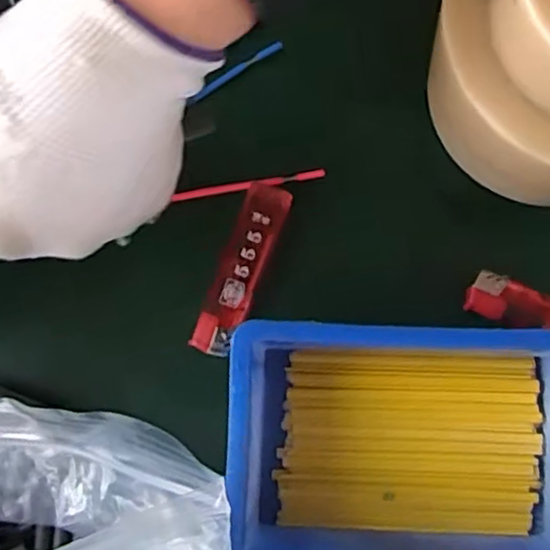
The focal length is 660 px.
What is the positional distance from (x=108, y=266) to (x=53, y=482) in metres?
0.12

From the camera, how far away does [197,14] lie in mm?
190

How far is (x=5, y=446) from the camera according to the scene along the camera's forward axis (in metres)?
0.28

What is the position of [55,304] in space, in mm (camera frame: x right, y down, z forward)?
(-112, 15, 340)

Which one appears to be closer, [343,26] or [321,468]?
[321,468]

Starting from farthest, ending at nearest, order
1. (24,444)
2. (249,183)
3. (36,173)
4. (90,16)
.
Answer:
(249,183) > (24,444) > (36,173) > (90,16)

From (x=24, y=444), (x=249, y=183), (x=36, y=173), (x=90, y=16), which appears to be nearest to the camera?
(x=90, y=16)

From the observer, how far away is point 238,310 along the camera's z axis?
30.2 cm

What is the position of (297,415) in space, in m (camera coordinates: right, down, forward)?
(0.010, 0.062, 0.294)

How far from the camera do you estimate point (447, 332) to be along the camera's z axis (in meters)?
0.26

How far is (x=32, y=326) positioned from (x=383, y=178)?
197mm

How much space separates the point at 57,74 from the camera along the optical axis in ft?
0.62

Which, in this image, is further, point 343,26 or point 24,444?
point 343,26

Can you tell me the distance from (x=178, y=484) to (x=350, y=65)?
22.4cm

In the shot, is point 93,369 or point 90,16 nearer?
point 90,16

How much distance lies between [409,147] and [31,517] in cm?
24.7

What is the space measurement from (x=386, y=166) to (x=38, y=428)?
212 millimetres

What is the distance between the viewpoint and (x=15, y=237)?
21.4 cm

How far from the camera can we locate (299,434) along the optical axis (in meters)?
0.29

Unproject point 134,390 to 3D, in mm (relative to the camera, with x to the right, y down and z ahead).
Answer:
(-67, 55, 316)

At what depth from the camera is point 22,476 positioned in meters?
0.28

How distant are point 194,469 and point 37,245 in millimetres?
90

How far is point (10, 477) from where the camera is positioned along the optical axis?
27.8cm
